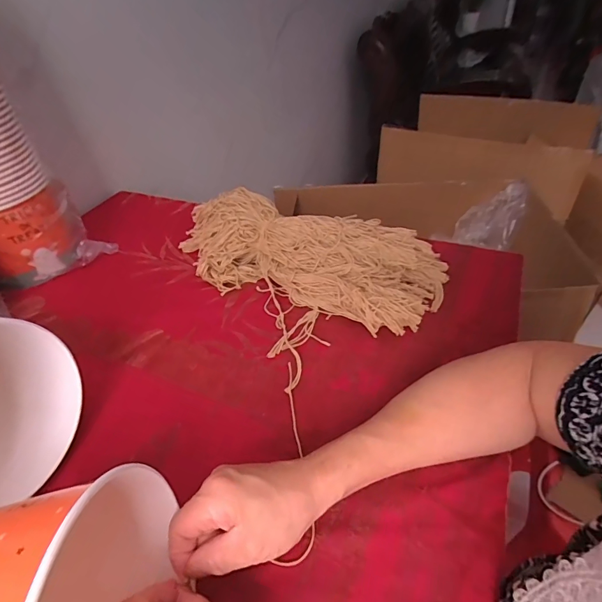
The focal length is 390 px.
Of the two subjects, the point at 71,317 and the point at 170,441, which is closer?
the point at 170,441

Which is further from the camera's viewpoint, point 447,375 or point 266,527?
point 447,375

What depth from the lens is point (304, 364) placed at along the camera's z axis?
0.447m

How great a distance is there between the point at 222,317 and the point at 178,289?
103 mm

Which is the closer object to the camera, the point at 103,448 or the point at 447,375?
the point at 447,375

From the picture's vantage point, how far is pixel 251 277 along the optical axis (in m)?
0.570

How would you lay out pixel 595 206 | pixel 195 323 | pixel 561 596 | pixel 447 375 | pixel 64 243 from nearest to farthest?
pixel 561 596, pixel 447 375, pixel 195 323, pixel 64 243, pixel 595 206

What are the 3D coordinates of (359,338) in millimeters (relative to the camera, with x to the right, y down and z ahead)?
(71, 46, 470)

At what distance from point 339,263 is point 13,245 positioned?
479 millimetres

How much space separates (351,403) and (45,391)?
1.064 ft

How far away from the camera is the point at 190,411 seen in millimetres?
418

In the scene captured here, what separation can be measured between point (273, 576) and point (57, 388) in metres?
0.289

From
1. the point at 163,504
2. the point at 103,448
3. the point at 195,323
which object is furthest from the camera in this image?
the point at 195,323

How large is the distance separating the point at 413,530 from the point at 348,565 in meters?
0.060

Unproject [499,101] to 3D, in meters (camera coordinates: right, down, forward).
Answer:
(0.796, -0.804, 1.548)

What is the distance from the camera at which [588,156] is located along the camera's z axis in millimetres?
1224

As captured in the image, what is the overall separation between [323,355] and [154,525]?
9.49 inches

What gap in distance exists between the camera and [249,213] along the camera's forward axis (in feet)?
1.923

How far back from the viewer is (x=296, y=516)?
27.1 cm

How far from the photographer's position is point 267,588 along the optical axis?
285 millimetres

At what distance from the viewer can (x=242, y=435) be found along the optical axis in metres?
0.390

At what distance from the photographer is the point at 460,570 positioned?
0.288m

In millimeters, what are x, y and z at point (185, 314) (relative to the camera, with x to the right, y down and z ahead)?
(-158, 19, 526)
